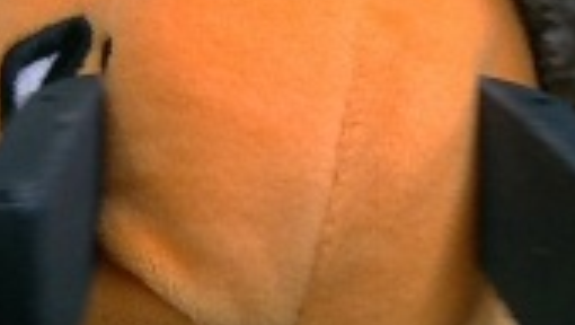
How far does the point at (x=471, y=309) lie from the point of view of this shot?
1) 5 centimetres
2) 10 centimetres
2)
Tell me the distance from the camera to the point at (x=245, y=313).
1) 4 centimetres
2) 8 centimetres
2)
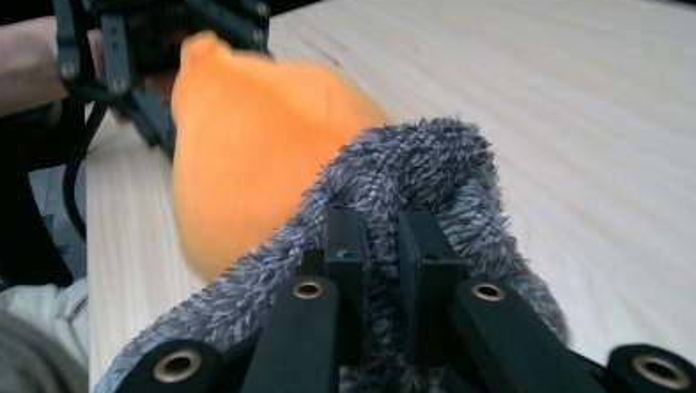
How far does the point at (x=151, y=92) lie from the point of view of this shot?
1) 16 centimetres
2) 31 centimetres
3) 58 centimetres
4) 9 centimetres
1)
Tell me the distance from the camera to the point at (x=650, y=211).
1) 23 centimetres
2) 33 centimetres
1)
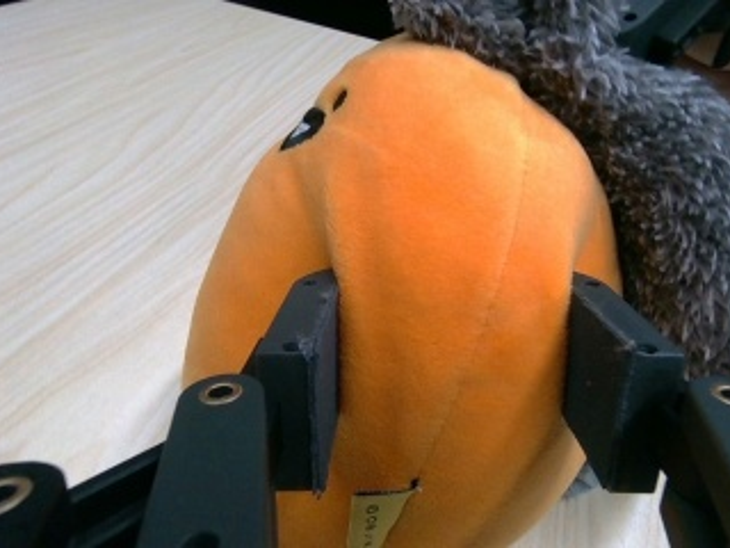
How far does the point at (x=676, y=375) lie from the point of view of this shot?
1) 12 centimetres
2) 3 centimetres
3) 2 centimetres
4) 6 centimetres
4)
Tell me the distance from the camera to the point at (x=621, y=133).
1) 11 centimetres
2) 23 centimetres
1)
